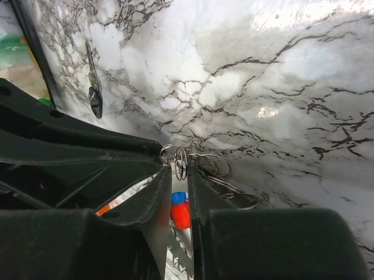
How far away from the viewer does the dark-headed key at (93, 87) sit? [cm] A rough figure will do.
approx. 26 centimetres
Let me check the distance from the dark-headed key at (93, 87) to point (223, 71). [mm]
approx. 191 millimetres
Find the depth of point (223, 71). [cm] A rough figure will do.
approx. 11 centimetres
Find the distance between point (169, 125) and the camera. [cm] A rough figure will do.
approx. 17 centimetres
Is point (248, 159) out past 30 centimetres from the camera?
no
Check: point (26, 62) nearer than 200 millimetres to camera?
no
